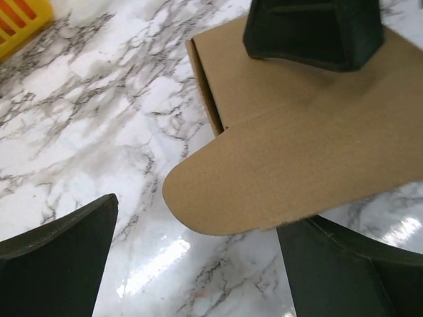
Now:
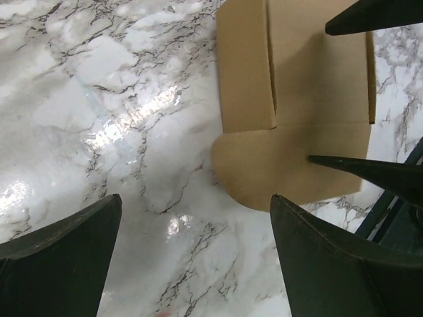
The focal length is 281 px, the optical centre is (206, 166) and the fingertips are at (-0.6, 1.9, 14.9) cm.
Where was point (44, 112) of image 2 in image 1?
[121, 137]
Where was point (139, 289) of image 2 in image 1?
[178, 267]
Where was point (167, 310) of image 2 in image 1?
[202, 292]
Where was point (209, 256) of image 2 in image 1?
[245, 248]
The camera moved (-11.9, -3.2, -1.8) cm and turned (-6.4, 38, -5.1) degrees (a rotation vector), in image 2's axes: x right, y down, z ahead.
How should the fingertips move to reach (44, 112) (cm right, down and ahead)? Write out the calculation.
Match in image 1: (121, 137)
Lens distortion: small
Corrected for the turn = (121, 137) rotated by (6.4, -38, 5.1) degrees = (-193, 47)
Parallax in x = -193 − 44 = -237 px
Pixels from centre = -193 − 206 = -399 px
Depth = (focal length × move right − pixels from centre × move ahead) / parallax = (281 × (-11.9) − (-399) × (-1.8)) / (-237) = (-3343.9 − 718.2) / (-237) = -4062.1 / (-237) = 17.1 cm
Right of the camera = (x − centre x) × depth / focal length = (44 − 206) × 17.1 / 281 = -9.9 cm
Down from the camera = (y − centre y) × depth / focal length = (112 − 166) × 17.1 / 281 = -3.3 cm
Offset = (right, down, depth) − fingertips = (-9.9, -3.3, 17.1) − (-0.6, 1.9, 14.9) = (-9.3, -5.2, 2.2) cm
Is that point where the fingertips would close? no
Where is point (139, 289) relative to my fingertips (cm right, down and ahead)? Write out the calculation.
Match in image 1: (178, 267)
Lens distortion: small
Corrected for the turn = (178, 267) rotated by (6.4, -38, 5.1) degrees = (-68, 249)
Parallax in x = -68 − 139 = -207 px
Pixels from centre = -68 − 206 = -274 px
Depth = (focal length × move right − pixels from centre × move ahead) / parallax = (281 × (-11.9) − (-274) × (-1.8)) / (-207) = (-3343.9 − 493.2) / (-207) = -3837.1 / (-207) = 18.5 cm
Right of the camera = (x − centre x) × depth / focal length = (139 − 206) × 18.5 / 281 = -4.4 cm
Down from the camera = (y − centre y) × depth / focal length = (289 − 166) × 18.5 / 281 = 8.1 cm
Offset = (right, down, depth) − fingertips = (-4.4, 8.1, 18.5) − (-0.6, 1.9, 14.9) = (-3.8, 6.2, 3.6) cm
Is that point where the fingertips would close? no
